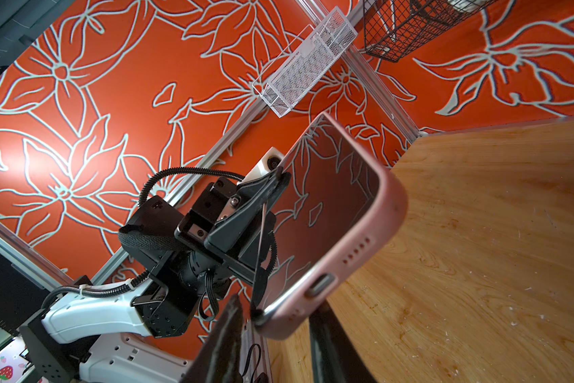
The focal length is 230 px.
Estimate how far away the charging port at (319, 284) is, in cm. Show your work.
Real size ≈ 1.0 cm
Edge pixels: (307, 296), (331, 274)
Size in the image = √((331 − 307)² + (296 − 274)²) = 33 px
Distance = focal length × real size ÷ size in the image = 230 × 1.0 ÷ 33 = 7.0 cm
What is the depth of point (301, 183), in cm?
13.3
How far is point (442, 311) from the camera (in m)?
0.335
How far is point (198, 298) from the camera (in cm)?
26.8
